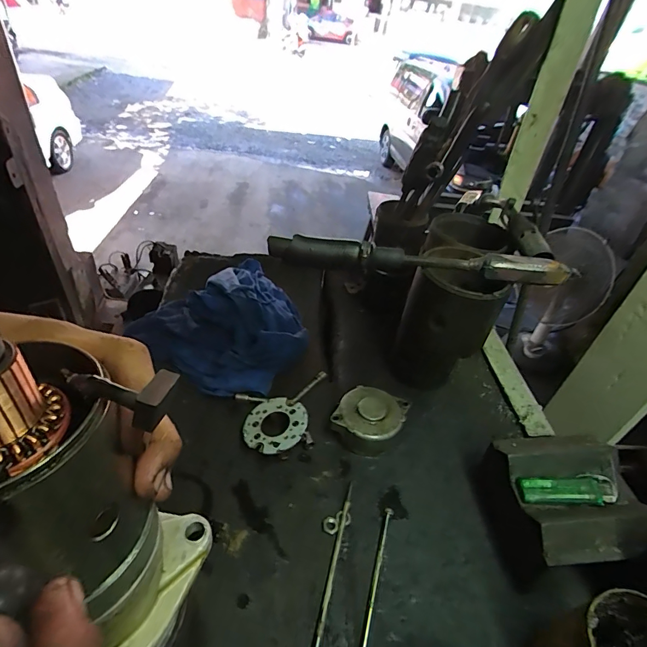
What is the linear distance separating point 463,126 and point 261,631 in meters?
0.587

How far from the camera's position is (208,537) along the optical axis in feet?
0.876

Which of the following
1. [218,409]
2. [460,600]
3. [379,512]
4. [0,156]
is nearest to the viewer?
[460,600]

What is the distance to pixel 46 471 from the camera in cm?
13.2

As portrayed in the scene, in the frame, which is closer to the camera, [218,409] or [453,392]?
[218,409]

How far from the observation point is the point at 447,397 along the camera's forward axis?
55.4cm

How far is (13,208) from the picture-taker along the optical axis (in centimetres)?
124.7

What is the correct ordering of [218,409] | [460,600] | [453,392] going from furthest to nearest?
[453,392] > [218,409] > [460,600]

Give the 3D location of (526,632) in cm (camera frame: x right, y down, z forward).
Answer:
(17.8, 27.0, 34.7)

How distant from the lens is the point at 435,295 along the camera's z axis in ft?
1.181

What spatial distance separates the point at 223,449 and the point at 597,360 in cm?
56.8

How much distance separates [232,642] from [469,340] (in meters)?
0.331

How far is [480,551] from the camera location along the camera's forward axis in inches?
15.81

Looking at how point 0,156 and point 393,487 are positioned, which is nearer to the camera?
point 393,487

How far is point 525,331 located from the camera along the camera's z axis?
2.136 meters

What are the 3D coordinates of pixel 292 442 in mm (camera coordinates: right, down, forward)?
(-35, 133, 446)

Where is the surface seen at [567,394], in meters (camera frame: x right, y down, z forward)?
(0.403, 0.118, 0.653)

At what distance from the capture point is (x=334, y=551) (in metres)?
0.387

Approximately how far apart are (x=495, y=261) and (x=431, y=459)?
0.819 ft

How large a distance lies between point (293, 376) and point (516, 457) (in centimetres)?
29.3

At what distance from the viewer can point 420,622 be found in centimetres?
35.1

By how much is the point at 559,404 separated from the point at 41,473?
724 mm

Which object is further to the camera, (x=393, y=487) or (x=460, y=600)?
(x=393, y=487)
